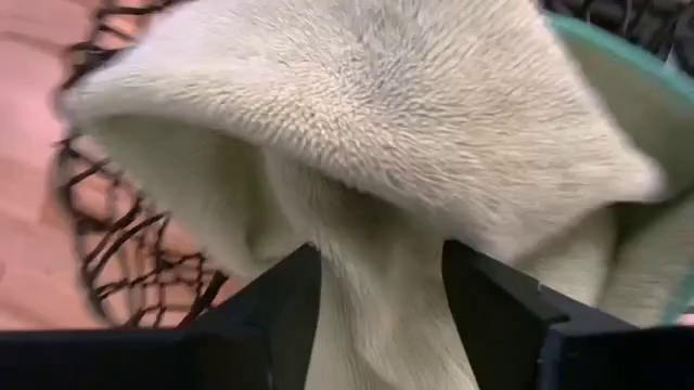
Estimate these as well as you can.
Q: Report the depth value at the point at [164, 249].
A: Close to 27.5 centimeters.
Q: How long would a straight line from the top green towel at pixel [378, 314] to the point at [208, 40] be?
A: Straight line: 9.5 centimeters.
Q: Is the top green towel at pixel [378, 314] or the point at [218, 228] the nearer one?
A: The top green towel at pixel [378, 314].
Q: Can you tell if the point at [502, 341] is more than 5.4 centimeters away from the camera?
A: Yes
